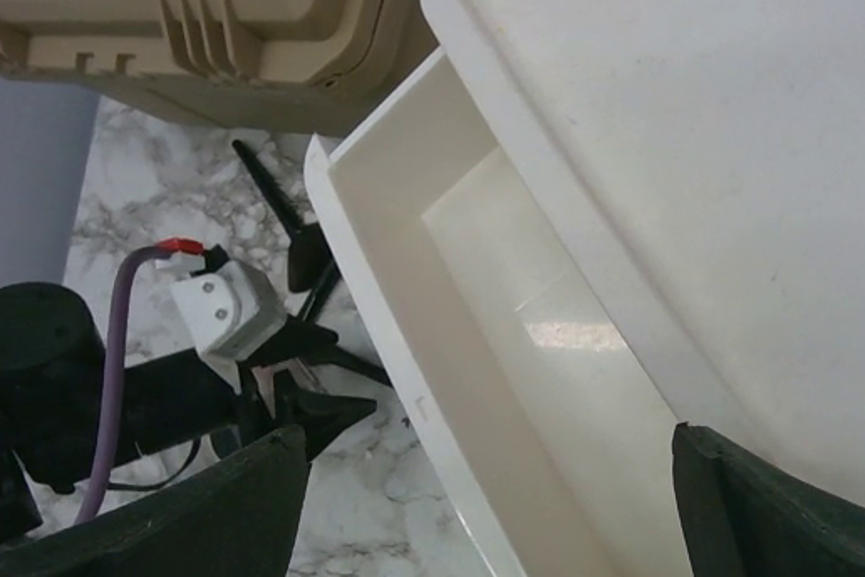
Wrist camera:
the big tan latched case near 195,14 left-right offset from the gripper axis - Left 0.173 m.
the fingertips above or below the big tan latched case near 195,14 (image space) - Below.
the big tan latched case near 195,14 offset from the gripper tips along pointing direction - 0.298 m.
